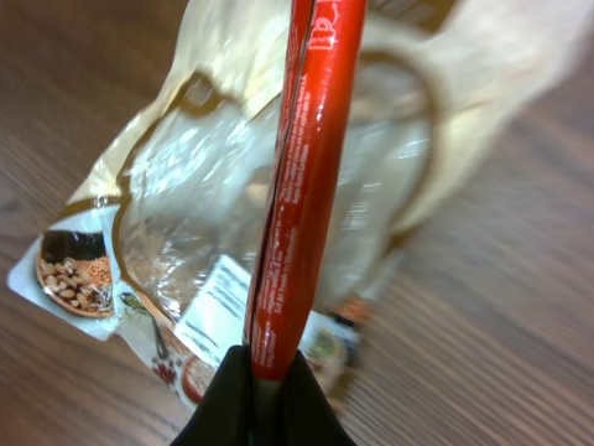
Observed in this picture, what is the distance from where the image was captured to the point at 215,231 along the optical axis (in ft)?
0.52

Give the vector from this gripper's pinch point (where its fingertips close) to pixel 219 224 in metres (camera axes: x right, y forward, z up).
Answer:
(-0.025, 0.065, 0.034)

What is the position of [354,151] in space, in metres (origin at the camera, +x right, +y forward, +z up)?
(0.024, 0.168, 0.030)

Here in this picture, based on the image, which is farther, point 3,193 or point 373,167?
point 3,193

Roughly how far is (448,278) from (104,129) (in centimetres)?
17.8

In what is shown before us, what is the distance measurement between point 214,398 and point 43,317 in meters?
0.18

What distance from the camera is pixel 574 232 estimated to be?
156 millimetres

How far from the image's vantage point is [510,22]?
0.15 meters

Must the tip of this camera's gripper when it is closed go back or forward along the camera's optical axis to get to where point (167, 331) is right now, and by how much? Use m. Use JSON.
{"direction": "forward", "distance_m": 0.063}

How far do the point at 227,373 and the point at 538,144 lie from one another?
148 millimetres

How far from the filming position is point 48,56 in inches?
8.22

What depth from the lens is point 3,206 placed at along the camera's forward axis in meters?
0.21

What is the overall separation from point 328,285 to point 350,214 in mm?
29

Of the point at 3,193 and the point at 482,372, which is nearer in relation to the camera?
the point at 482,372

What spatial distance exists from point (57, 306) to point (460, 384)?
0.17m

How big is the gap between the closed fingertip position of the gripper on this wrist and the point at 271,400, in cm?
1.7

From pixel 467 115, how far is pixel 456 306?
7.6 cm

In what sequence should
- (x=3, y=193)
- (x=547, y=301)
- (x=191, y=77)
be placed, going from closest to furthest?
(x=547, y=301) → (x=191, y=77) → (x=3, y=193)

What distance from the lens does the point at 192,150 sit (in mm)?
171

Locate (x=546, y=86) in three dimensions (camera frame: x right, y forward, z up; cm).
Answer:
(9.6, 16.0, 5.3)

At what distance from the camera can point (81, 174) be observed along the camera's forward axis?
0.663ft

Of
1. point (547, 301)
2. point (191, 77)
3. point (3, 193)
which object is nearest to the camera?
point (547, 301)

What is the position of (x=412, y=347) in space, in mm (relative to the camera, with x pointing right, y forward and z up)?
(47, 167, -51)

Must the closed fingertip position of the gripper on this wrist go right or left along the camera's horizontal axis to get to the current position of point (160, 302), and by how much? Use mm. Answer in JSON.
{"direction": "left", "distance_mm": 49}

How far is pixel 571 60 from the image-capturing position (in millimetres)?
158

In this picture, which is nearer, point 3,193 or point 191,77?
point 191,77

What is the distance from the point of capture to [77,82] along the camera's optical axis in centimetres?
20.4
